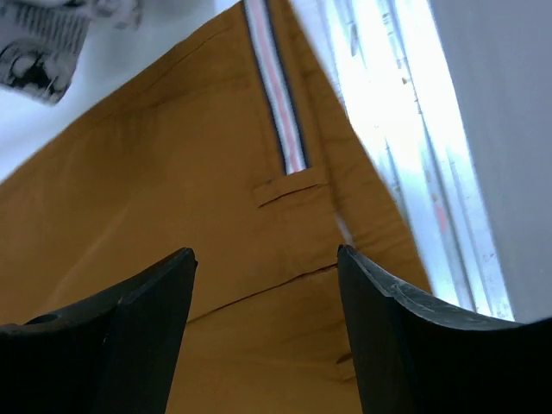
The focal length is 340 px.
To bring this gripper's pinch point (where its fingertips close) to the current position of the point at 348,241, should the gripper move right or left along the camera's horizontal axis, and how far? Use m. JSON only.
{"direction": "right", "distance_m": 0.054}

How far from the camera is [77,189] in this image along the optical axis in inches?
12.86

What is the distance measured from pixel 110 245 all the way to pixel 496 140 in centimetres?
32.6

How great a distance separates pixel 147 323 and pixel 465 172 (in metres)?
0.230

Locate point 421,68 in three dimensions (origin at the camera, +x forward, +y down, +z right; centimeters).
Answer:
(24.6, -10.3, 10.5)

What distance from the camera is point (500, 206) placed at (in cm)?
23.4

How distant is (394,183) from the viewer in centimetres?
25.6

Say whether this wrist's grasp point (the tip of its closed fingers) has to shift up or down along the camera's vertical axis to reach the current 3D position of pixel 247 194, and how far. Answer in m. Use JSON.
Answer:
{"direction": "up", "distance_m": 0.031}

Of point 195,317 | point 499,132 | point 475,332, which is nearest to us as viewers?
point 475,332

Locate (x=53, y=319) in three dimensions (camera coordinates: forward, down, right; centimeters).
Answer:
(7.3, 2.4, -4.9)

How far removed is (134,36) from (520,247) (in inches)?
13.99

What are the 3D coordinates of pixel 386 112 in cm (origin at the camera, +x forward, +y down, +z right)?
(25.8, -7.4, 8.3)

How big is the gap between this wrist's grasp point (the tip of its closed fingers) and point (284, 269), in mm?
118

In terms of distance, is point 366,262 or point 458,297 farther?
point 458,297

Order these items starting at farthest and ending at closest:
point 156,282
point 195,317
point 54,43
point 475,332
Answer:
1. point 195,317
2. point 54,43
3. point 156,282
4. point 475,332

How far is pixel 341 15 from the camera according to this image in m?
0.259

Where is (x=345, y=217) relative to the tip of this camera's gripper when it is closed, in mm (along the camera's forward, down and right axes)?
(101, -13, 55)

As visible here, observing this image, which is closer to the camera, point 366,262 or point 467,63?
point 366,262

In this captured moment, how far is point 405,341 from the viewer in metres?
0.070

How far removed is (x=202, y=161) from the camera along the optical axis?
0.286m

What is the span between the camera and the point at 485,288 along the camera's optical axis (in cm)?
24.3

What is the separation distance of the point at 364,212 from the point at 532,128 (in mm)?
124

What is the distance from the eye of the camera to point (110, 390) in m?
0.075

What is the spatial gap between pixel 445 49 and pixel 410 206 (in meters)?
0.114

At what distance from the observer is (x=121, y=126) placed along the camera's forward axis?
309mm

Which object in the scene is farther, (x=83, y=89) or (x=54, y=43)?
(x=83, y=89)

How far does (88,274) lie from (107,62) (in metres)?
0.202
